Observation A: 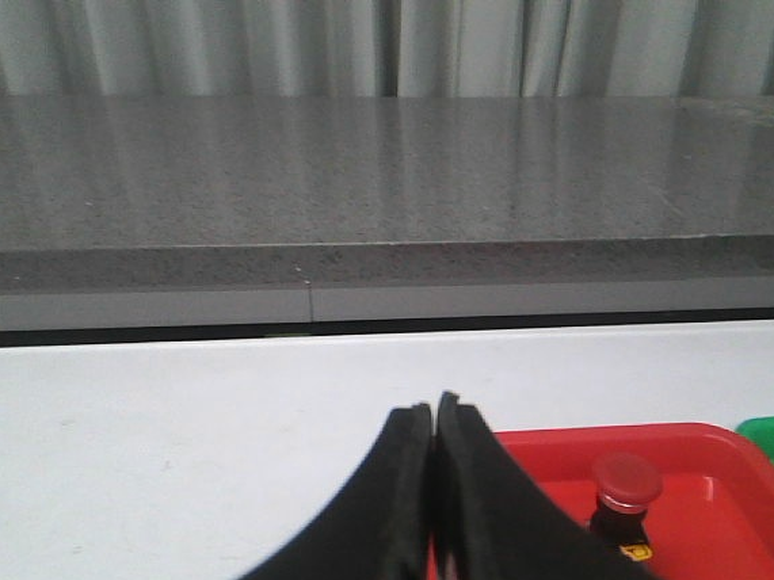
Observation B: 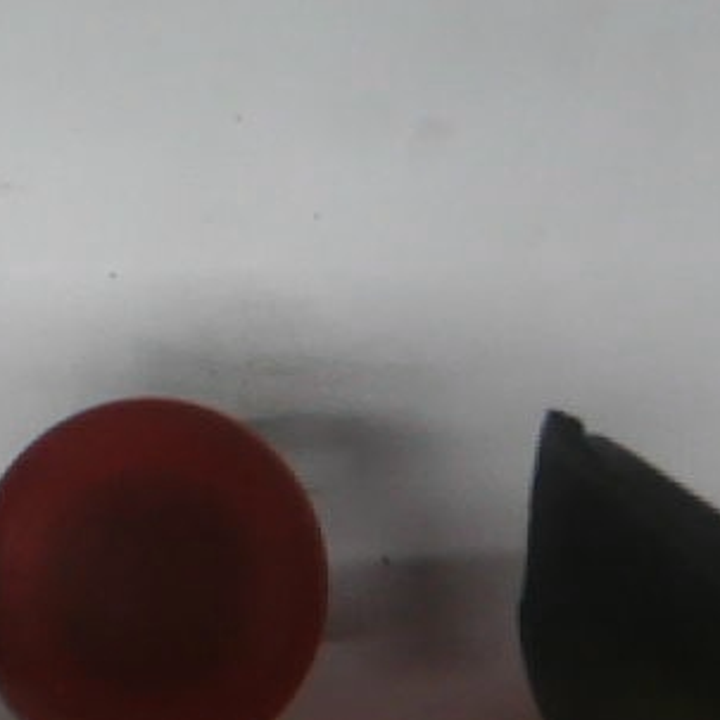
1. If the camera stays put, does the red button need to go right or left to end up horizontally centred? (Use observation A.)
left
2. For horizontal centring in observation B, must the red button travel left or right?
right
